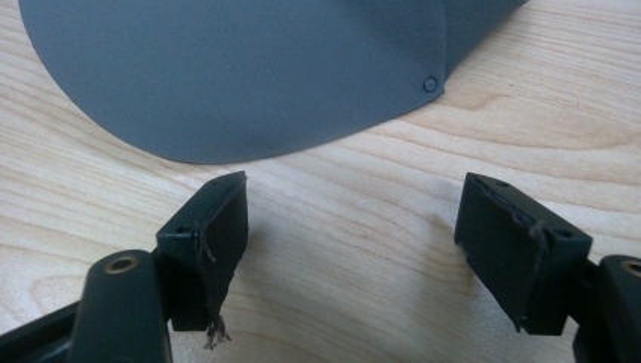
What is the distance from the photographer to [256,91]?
0.12 metres

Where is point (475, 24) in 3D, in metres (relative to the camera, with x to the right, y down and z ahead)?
(0.063, -0.063, 0.132)

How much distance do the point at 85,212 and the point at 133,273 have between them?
72 mm

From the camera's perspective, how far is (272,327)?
9.4cm

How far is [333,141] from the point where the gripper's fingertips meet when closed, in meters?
0.03

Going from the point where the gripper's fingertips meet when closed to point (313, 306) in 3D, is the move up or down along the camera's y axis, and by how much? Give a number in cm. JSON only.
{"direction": "down", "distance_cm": 3.0}

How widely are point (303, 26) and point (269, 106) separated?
30 millimetres

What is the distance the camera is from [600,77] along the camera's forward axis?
13.9 cm

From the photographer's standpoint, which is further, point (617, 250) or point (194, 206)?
point (617, 250)

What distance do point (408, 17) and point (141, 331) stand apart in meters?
0.12

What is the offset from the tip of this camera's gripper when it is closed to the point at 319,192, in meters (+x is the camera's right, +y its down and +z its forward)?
(-0.009, -0.002, 0.002)

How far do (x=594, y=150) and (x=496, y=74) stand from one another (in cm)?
4.7

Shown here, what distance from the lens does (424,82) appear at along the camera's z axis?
128mm

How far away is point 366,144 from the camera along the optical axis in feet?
0.41

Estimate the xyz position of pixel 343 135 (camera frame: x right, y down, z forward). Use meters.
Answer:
(0.009, -0.017, 0.125)

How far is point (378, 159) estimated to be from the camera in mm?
121

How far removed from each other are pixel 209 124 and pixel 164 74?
2.2cm

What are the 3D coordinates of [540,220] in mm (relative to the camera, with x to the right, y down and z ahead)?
(44, 8, 65)

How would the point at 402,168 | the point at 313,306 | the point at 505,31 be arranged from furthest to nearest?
the point at 505,31 → the point at 402,168 → the point at 313,306

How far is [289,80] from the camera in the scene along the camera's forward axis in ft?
0.39

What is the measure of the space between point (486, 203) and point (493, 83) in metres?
0.08

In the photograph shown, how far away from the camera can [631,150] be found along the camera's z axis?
0.12 metres

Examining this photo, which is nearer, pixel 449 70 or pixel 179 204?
pixel 179 204

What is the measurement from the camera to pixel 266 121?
0.12 metres

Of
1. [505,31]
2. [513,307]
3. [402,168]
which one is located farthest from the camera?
[505,31]

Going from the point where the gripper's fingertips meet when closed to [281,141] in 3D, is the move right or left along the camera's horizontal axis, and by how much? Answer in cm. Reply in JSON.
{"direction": "left", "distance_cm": 2.3}

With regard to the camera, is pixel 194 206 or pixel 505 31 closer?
pixel 194 206
